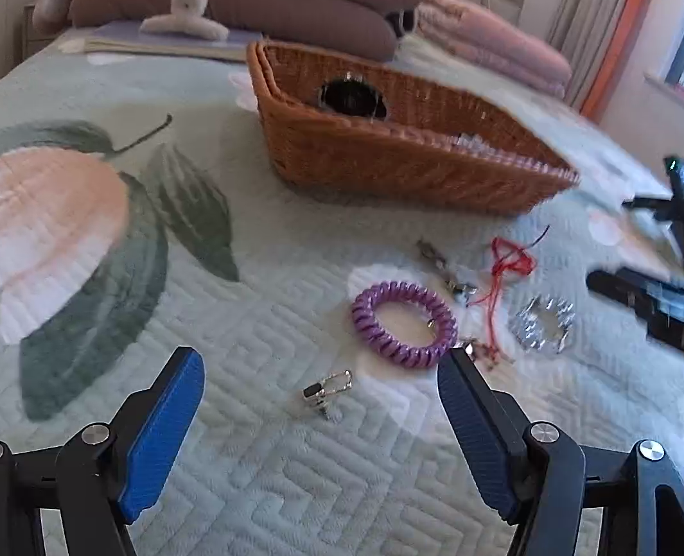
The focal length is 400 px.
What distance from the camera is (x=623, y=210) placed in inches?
20.86

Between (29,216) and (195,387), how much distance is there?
0.544 feet

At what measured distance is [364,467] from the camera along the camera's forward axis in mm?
144

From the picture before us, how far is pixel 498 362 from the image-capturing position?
20.5cm

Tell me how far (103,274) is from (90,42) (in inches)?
16.43

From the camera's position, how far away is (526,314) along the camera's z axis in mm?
247

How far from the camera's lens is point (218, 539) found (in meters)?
0.11

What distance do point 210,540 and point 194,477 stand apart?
24mm

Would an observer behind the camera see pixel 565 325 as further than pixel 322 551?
Yes

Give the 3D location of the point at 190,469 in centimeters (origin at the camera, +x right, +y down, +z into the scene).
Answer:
(-5.3, 6.9, 12.3)

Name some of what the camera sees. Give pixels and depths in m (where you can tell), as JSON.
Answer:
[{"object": "purple coil hair tie", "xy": [403, 314]}, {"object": "black band", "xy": [352, 98]}, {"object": "sparkly silver bracelet", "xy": [544, 324]}, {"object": "red cord", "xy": [509, 262]}, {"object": "wicker basket", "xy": [397, 156], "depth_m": 0.240}, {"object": "quilted bed", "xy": [11, 310], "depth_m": 0.133}]

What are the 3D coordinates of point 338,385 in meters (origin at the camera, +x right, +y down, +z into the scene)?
(-0.001, 0.046, 0.167)

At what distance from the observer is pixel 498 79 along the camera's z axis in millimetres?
1131

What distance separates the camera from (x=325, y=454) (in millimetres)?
144

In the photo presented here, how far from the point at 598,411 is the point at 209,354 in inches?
8.85

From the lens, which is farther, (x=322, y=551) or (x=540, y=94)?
(x=540, y=94)

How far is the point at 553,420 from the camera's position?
7.29 inches

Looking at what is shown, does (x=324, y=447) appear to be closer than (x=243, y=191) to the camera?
Yes
